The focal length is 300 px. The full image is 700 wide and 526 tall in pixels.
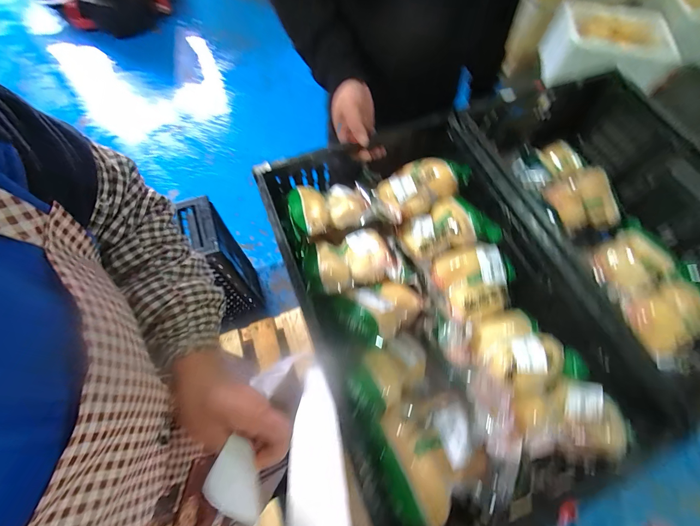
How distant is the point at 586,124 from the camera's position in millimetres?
710

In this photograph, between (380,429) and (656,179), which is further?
(656,179)

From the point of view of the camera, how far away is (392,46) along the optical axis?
77.2cm

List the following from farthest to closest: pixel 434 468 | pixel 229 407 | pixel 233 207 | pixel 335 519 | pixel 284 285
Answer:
pixel 233 207 > pixel 284 285 > pixel 434 468 > pixel 335 519 > pixel 229 407

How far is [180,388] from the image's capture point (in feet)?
0.874

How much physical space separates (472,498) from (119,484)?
1.283 feet

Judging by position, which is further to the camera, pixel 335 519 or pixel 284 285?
pixel 284 285

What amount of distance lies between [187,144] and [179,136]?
2.55 inches

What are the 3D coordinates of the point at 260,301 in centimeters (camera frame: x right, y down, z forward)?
(-37.9, 16.3, 128.7)

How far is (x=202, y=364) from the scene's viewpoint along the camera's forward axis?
28.3 centimetres

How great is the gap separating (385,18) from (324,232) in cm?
51.0

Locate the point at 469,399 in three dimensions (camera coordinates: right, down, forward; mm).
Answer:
(166, 191, 425)

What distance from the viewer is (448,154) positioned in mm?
589

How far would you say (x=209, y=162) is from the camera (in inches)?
69.97

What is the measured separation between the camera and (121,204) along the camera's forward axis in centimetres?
29.8

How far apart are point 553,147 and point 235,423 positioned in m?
0.905

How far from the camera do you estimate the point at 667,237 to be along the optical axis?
2.105 ft

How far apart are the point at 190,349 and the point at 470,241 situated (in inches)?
18.72

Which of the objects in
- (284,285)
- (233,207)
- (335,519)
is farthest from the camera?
(233,207)

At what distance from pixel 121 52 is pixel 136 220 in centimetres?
263.6

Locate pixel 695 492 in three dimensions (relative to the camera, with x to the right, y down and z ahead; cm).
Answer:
(125.4, 83.3, 110.3)

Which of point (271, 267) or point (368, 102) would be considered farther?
point (271, 267)

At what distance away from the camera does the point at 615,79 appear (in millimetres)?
611
